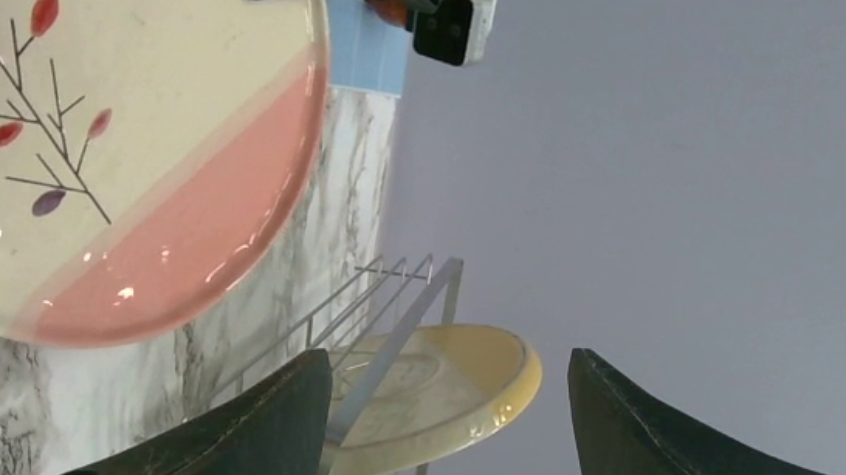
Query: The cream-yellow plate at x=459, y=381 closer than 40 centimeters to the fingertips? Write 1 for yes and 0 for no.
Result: 1
